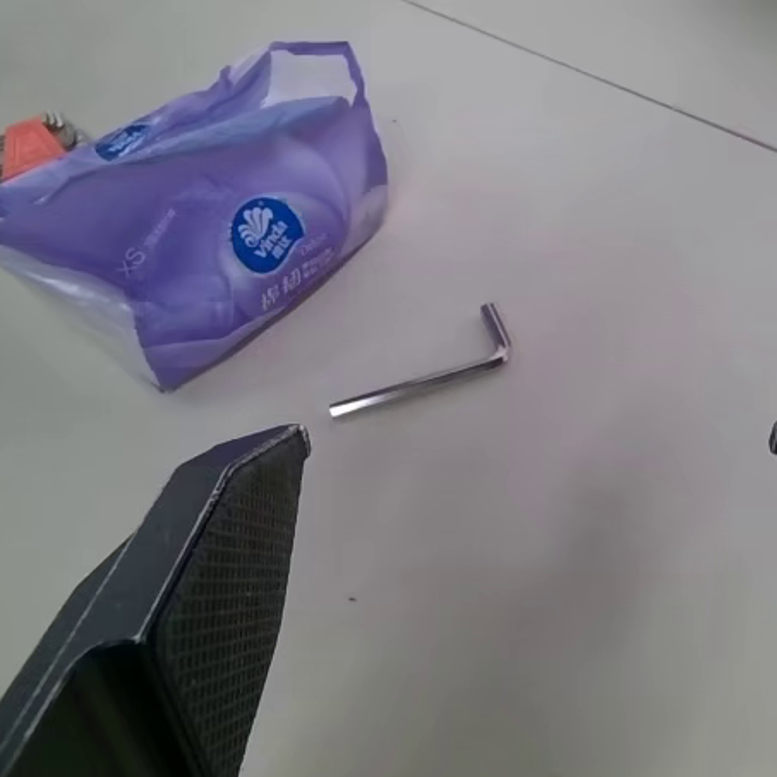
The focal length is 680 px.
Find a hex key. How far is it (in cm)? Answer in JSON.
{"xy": [415, 386], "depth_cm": 22.7}
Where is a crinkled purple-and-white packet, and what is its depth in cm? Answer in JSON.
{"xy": [187, 227], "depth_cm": 21.9}
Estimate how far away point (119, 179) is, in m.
0.209
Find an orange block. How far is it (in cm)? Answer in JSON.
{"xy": [31, 144], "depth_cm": 29.5}
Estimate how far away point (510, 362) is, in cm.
23.3
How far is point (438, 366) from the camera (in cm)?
23.3
